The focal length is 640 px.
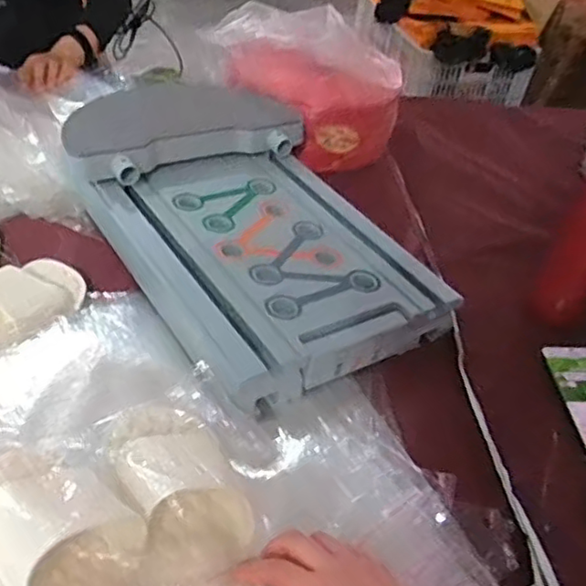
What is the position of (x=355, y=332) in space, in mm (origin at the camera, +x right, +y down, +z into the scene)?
(67, 43, 691)

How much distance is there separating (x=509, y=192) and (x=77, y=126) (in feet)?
2.281

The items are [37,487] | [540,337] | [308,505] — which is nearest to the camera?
[37,487]

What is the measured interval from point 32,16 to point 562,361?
1.239m

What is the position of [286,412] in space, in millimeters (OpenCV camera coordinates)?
(-7, 124, 666)

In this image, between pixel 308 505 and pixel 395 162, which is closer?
pixel 308 505

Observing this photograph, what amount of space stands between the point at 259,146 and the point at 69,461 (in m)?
0.576

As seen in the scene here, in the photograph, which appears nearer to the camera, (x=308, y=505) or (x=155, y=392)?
(x=308, y=505)

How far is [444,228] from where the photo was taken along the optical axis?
1093mm

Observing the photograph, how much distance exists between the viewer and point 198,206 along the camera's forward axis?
81.7 centimetres

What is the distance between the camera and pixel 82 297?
28.19 inches

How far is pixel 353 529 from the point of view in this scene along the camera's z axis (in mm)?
533

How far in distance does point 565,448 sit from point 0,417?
1.808ft

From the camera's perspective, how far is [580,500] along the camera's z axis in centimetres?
61.5

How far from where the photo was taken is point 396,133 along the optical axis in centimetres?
115.7

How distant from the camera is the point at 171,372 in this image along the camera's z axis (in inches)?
25.68

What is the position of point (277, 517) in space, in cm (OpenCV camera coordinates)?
(-1.3, 19.3, 54.7)

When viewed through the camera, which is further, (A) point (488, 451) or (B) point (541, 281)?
(B) point (541, 281)

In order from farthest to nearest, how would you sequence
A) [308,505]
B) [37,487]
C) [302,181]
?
[302,181] → [308,505] → [37,487]

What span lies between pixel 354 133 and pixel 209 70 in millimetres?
260

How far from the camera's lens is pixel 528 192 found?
105.6cm

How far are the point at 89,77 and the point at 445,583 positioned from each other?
40.54 inches

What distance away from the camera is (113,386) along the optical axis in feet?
2.022
